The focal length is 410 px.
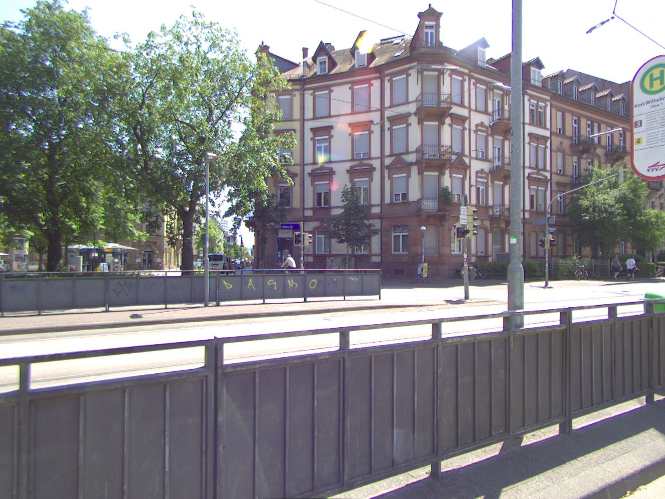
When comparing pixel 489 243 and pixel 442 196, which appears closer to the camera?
pixel 442 196

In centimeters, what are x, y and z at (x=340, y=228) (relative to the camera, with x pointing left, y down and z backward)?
(-58, -163, -3320)

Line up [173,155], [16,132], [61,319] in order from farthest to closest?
[173,155] > [16,132] > [61,319]

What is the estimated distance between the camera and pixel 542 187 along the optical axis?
37.5m

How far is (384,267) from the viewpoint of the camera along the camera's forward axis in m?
31.7

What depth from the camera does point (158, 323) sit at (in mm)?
8725

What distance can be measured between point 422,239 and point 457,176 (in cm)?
561

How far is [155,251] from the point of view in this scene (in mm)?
64143

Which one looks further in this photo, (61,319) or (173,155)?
(173,155)

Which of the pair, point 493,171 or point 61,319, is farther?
point 493,171

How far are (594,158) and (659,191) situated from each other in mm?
13773

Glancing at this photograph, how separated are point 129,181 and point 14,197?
4.90m

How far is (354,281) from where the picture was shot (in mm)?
14013

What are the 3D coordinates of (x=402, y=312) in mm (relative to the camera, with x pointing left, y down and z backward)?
(-1882, 1623, -11127)

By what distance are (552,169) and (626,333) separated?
3975cm

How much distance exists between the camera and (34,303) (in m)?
9.22

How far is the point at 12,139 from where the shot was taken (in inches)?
635

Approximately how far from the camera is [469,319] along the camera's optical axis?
9.76 m

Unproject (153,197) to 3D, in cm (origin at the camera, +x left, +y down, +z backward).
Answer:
(887, -250, -1995)

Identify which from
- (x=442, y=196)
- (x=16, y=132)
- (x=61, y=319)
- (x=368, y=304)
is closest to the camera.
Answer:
(x=61, y=319)

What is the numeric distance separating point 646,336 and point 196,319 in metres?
7.97

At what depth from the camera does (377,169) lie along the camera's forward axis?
106 ft

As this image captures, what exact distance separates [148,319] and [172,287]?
2.21 meters
